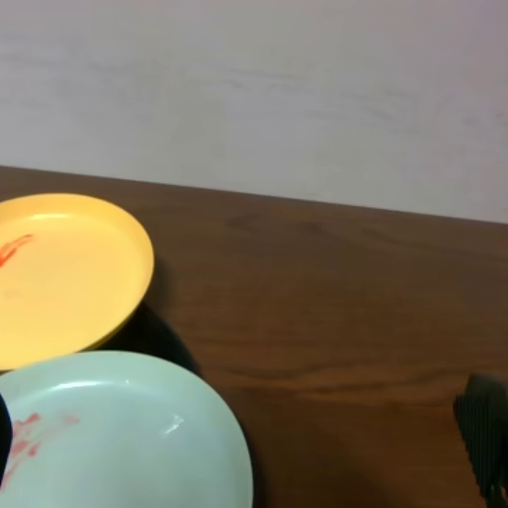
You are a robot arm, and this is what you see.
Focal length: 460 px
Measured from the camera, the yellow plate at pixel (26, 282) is 360 millimeters away.
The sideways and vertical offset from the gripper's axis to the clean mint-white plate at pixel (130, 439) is 52 millimeters to the left and 130 millimeters down.
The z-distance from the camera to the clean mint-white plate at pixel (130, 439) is 255 millimeters.
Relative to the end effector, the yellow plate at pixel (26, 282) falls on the left.
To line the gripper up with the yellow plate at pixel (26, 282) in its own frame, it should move 156 millimeters to the left and 100 millimeters down.
